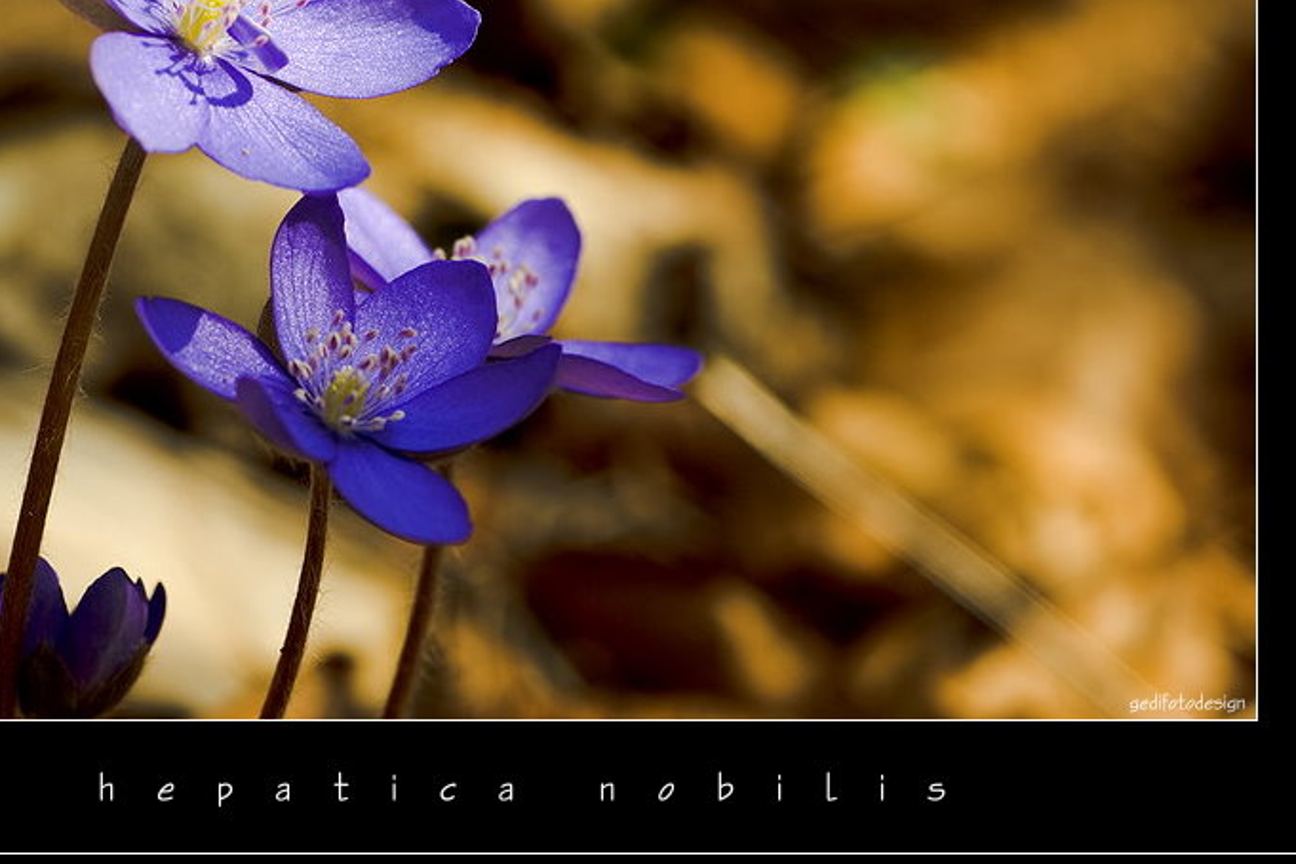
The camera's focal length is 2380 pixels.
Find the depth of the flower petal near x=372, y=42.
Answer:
164 mm
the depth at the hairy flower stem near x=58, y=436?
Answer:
156 mm
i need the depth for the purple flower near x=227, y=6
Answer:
161 mm
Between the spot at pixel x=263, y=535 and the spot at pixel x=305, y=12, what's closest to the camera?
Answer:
the spot at pixel x=305, y=12
